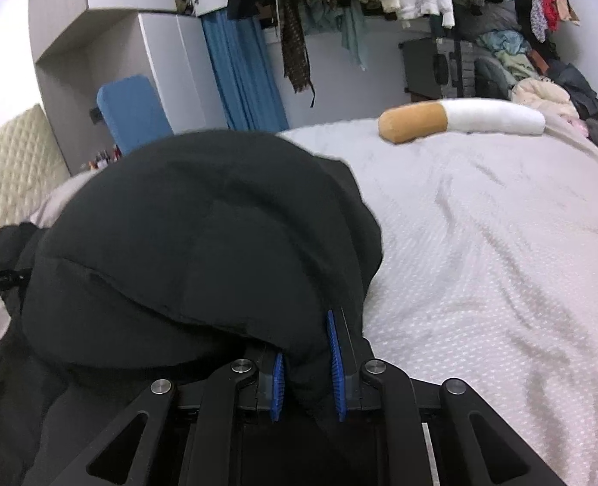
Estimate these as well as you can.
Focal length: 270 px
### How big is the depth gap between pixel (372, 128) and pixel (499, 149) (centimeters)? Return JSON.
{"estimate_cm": 16.5}

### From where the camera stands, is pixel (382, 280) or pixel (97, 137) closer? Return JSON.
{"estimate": "pixel (382, 280)"}

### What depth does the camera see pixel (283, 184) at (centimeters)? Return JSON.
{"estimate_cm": 12.5}

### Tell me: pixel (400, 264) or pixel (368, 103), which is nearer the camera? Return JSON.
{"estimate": "pixel (400, 264)"}

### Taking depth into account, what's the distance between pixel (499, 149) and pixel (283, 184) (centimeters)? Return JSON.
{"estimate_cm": 46.9}

